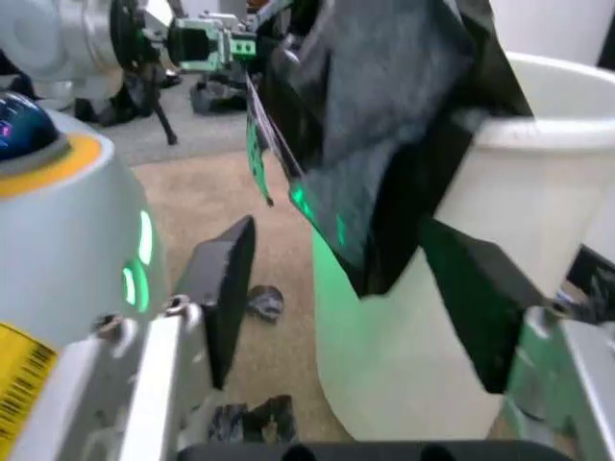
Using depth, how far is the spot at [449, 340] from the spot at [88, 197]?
24.9 cm.
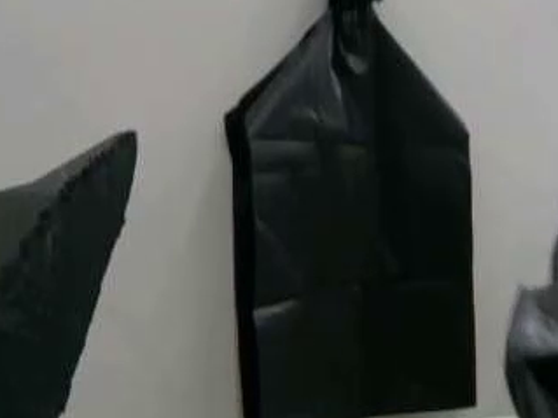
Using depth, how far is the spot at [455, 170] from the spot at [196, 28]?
33.6 cm.
